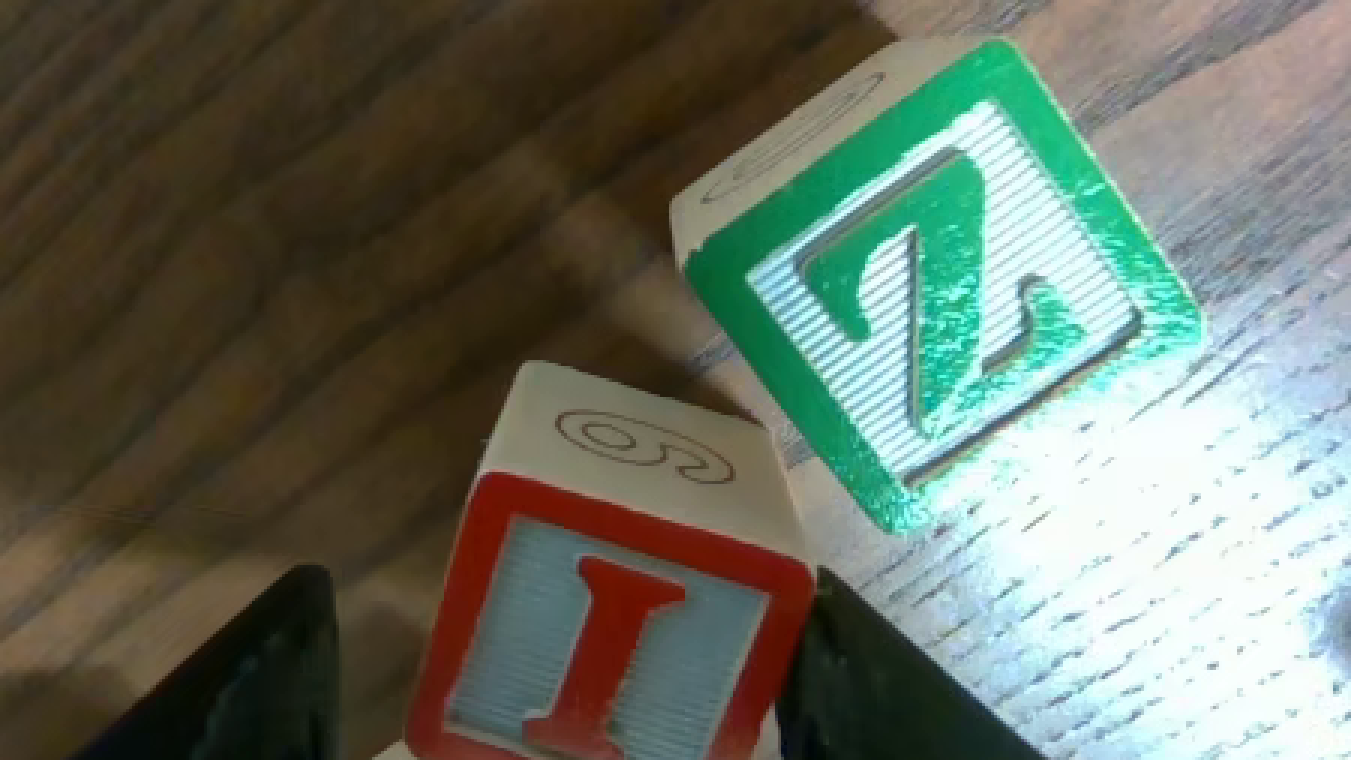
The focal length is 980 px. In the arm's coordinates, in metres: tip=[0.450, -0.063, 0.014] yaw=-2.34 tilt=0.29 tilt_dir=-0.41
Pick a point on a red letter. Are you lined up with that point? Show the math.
Red letter: pixel (631, 593)
Going straight down, the gripper lands at: (537, 622)
Error right in the picture ~ 0.009 m
Error up in the picture ~ 0.010 m
Picture right, in the arm's axes = (cos(yaw), sin(yaw)) = (cos(-2.34), sin(-2.34)) = (-0.696, -0.718)
Picture up, in the arm's axes = (-sin(yaw), cos(yaw)) = (0.718, -0.696)
Move = error right * picture right + error up * picture up = 0.009 * (-0.696, -0.718) + 0.010 * (0.718, -0.696) = (0.001, -0.013) m
Target = tip + move = (0.450, -0.063) + (0.001, -0.013) = (0.451, -0.076) m
Distance to move = sqrt(0.001**2 + (-0.013)**2) = 0.013 m
Lined up (within 0.02 m)? 0.013 < 0.02, so yes
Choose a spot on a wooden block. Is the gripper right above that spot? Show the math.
Wooden block: pixel (938, 286)
Going straight down, the gripper lands at: (537, 622)
Error right in the picture ~ 0.032 m
Error up in the picture ~ 0.036 m
Picture right, in the arm's axes = (cos(yaw), sin(yaw)) = (cos(-2.34), sin(-2.34)) = (-0.696, -0.718)
Picture up, in the arm's axes = (-sin(yaw), cos(yaw)) = (0.718, -0.696)
Move = error right * picture right + error up * picture up = 0.032 * (-0.696, -0.718) + 0.036 * (0.718, -0.696) = (0.004, -0.048) m
Target = tip + move = (0.450, -0.063) + (0.004, -0.048) = (0.454, -0.111) m
Distance to move = sqrt(0.004**2 + (-0.048)**2) = 0.048 m
Lined up (within 0.02 m)? 0.048 >= 0.02, so no
